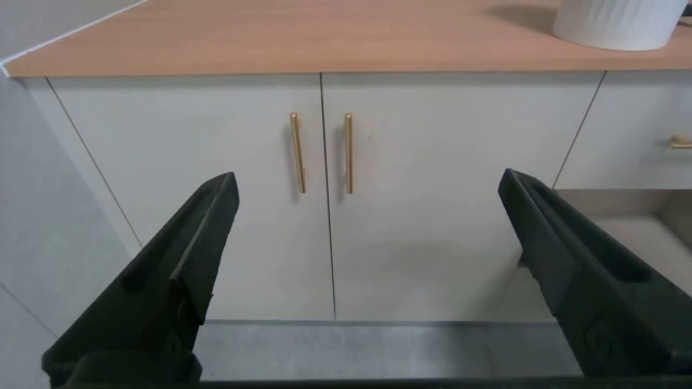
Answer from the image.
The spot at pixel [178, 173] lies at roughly 61.4 centimeters from the camera.
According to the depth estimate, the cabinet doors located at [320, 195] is 64.5 centimeters from the camera.
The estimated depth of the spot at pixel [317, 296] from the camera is 85.0 centimeters.
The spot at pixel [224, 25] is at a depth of 65.9 centimeters.
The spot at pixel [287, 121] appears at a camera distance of 54.8 centimeters.
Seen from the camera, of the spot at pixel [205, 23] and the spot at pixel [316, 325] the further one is the spot at pixel [316, 325].
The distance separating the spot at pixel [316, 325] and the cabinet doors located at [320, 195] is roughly 53.1 centimeters.
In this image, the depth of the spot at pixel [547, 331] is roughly 100.4 centimeters.
